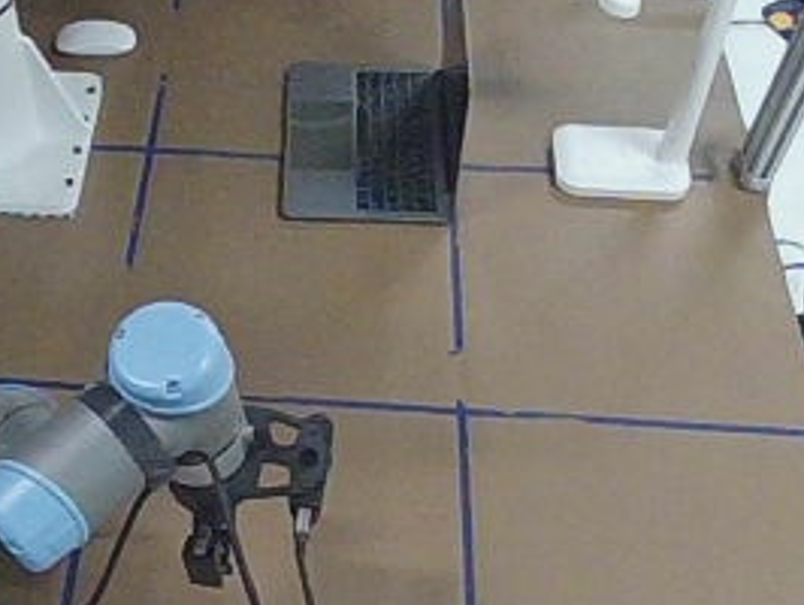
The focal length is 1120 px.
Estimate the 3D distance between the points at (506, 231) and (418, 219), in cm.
11.0
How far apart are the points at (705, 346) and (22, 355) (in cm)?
78.9
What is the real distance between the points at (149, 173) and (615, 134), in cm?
61.2
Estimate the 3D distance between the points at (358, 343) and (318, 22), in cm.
60.9
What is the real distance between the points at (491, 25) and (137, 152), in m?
0.574
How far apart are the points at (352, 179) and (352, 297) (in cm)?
18.9
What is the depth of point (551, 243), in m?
1.391
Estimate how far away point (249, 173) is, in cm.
145.6
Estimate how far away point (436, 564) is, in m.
1.128
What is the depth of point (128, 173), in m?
1.454
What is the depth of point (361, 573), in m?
1.121
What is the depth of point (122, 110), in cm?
152.5
